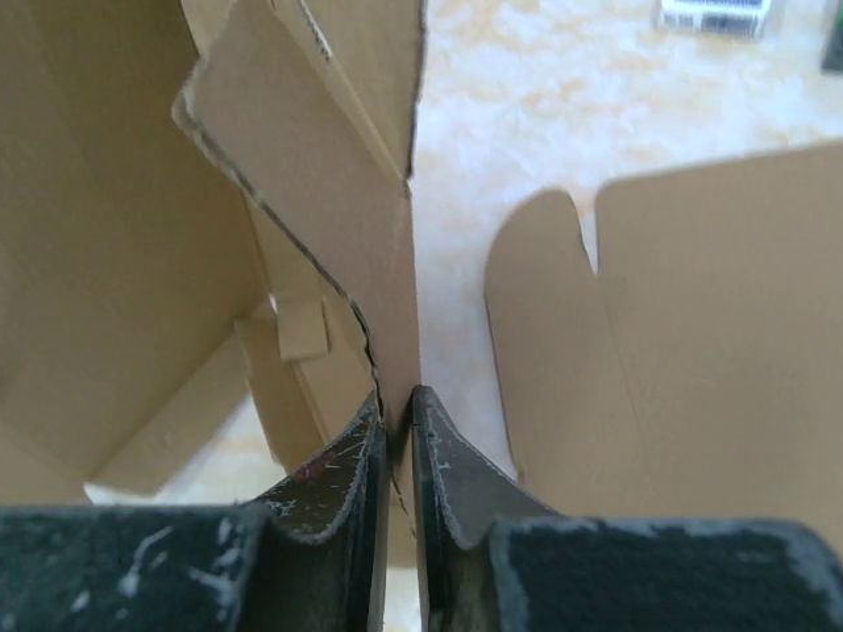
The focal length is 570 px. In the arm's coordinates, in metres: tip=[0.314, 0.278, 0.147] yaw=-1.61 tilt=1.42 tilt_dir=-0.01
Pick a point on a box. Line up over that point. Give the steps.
Box: pixel (136, 282)
Spot straight below the gripper: (402, 398)
Gap right in the picture ≈ -0.115 m
Gap up in the picture ≈ 0.071 m
Picture right, in the arm's axes = (cos(yaw), sin(yaw)) = (cos(-1.61), sin(-1.61)) = (-0.039, -0.999)
Picture up, in the arm's axes = (-sin(yaw), cos(yaw)) = (0.999, -0.039)
Move = gap right * picture right + gap up * picture up = -0.115 * (-0.039, -0.999) + 0.071 * (0.999, -0.039) = (0.075, 0.112) m
Target = tip + move = (0.314, 0.278) + (0.075, 0.112) = (0.389, 0.390) m
Distance to move = sqrt(0.075^2 + 0.112^2) = 0.135 m
Lined up to begin with (within 0.02 m)? 0.135 >= 0.02, so no
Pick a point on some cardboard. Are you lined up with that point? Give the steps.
Cardboard: pixel (733, 375)
Spot straight below the gripper: (402, 398)
Gap right in the picture ≈ 0.135 m
Gap up in the picture ≈ 0.057 m
Picture right, in the arm's axes = (cos(yaw), sin(yaw)) = (cos(-1.61), sin(-1.61)) = (-0.039, -0.999)
Picture up, in the arm's axes = (-sin(yaw), cos(yaw)) = (0.999, -0.039)
Move = gap right * picture right + gap up * picture up = 0.135 * (-0.039, -0.999) + 0.057 * (0.999, -0.039) = (0.052, -0.137) m
Target = tip + move = (0.314, 0.278) + (0.052, -0.137) = (0.366, 0.141) m
Distance to move = sqrt(0.052^2 + (-0.137)^2) = 0.147 m
Lined up (within 0.02 m)? 0.147 >= 0.02, so no
